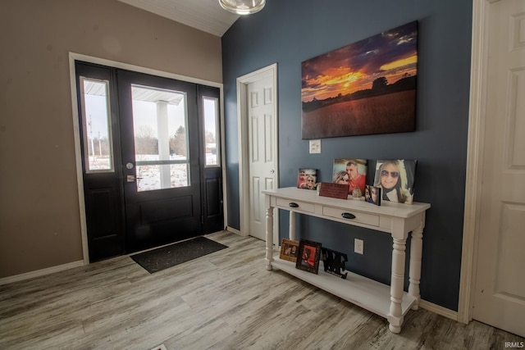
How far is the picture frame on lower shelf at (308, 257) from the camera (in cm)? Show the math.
Edge pixels: (311, 241), (306, 271)
Physical span ≈ 28.4 cm
Apparent span = √((311 - 306)² + (271 - 241)²) = 30 px
Focal length ≈ 250 px
Depth = focal length · physical span / apparent span = 250 · 28.4 / 30 = 236.7 cm
